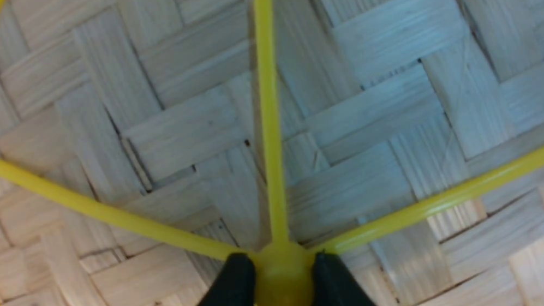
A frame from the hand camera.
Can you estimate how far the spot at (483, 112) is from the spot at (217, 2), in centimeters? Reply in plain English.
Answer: The Euclidean distance from the spot at (217, 2) to the spot at (483, 112) measures 7.3 cm.
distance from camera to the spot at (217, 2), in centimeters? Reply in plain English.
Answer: The spot at (217, 2) is at a depth of 12.6 cm.
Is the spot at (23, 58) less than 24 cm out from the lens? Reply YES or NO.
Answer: YES.
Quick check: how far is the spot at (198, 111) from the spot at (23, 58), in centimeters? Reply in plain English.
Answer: From the spot at (198, 111) to the spot at (23, 58) it is 5.0 cm.
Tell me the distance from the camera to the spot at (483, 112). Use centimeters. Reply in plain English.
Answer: From the viewpoint of this photo, the spot at (483, 112) is 12.6 cm away.
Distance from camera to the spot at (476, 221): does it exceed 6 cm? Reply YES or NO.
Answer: YES.
